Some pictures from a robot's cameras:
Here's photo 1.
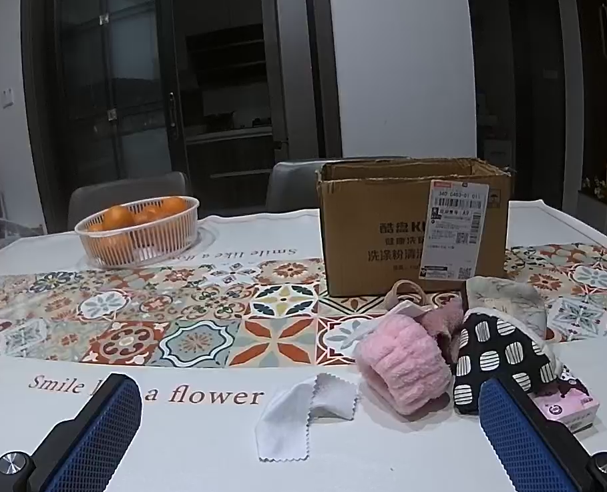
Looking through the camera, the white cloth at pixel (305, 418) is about 12 in away.
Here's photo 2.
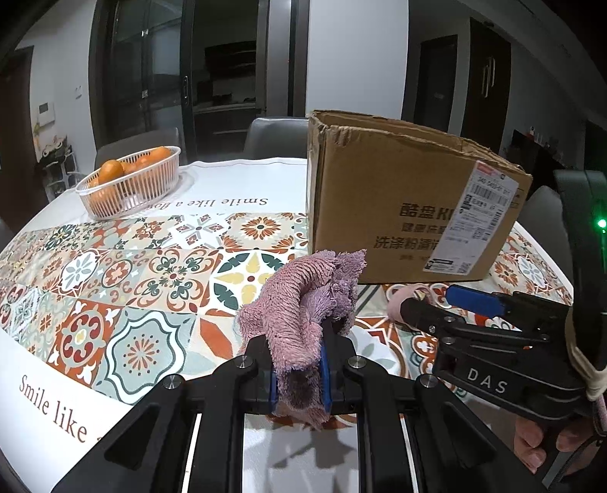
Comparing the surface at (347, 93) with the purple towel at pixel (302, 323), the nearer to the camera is the purple towel at pixel (302, 323).
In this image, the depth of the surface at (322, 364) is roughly 3 in.
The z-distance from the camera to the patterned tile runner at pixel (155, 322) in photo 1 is 20 in.
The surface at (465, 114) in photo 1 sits 63 in from the camera.
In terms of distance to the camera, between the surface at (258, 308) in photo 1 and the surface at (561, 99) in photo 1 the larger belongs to the surface at (561, 99) in photo 1.
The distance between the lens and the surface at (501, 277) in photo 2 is 10 in.
